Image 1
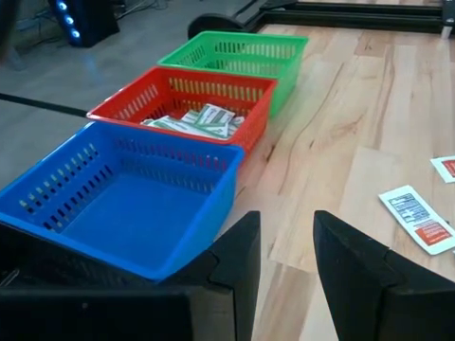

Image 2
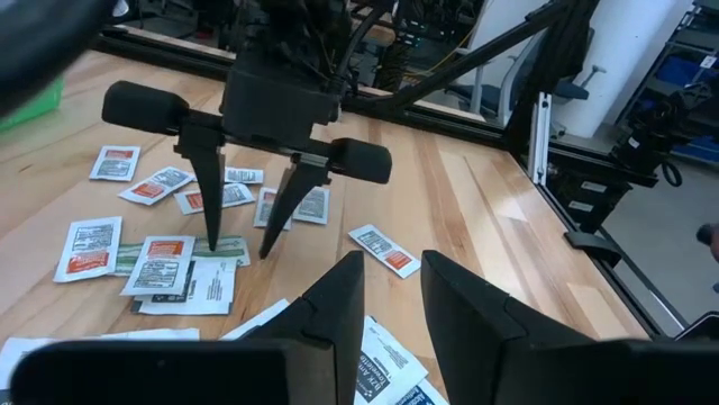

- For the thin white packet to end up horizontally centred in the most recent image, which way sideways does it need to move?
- right
